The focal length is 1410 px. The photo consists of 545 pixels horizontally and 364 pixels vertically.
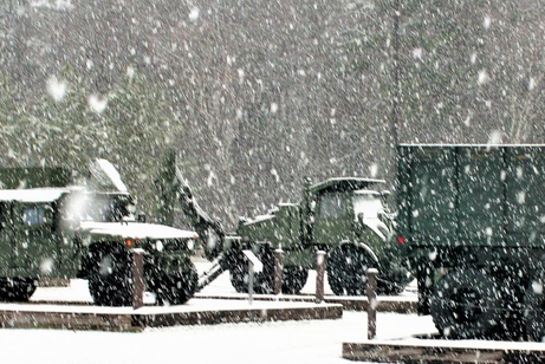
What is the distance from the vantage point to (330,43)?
2739 inches

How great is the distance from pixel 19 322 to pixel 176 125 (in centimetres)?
3903

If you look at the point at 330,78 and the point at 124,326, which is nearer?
the point at 124,326

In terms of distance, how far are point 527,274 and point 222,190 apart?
151ft

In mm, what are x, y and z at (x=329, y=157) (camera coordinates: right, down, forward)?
(2746, -1177, 68329)

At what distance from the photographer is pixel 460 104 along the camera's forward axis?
61.0m

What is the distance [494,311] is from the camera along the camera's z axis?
17.7 m

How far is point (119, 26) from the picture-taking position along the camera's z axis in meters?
72.9

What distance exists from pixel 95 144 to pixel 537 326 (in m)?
41.8

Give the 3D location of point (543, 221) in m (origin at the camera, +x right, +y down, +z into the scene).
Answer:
(3.38, 0.49, 17.39)

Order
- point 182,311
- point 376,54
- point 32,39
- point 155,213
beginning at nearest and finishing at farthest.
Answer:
point 182,311 → point 155,213 → point 376,54 → point 32,39

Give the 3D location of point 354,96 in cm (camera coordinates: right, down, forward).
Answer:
(386, -406, 6678)

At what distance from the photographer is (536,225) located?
1743 cm

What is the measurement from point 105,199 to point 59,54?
51.4m

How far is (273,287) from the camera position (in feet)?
94.6

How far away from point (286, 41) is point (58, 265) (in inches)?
1825

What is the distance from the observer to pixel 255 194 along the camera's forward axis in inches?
2566

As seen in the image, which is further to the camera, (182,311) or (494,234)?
(182,311)

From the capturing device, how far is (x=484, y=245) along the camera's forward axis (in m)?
17.6

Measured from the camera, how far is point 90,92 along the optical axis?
6249 cm

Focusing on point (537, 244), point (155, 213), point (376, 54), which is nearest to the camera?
point (537, 244)

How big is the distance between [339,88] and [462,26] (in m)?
8.27

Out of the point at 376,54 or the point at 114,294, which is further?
the point at 376,54
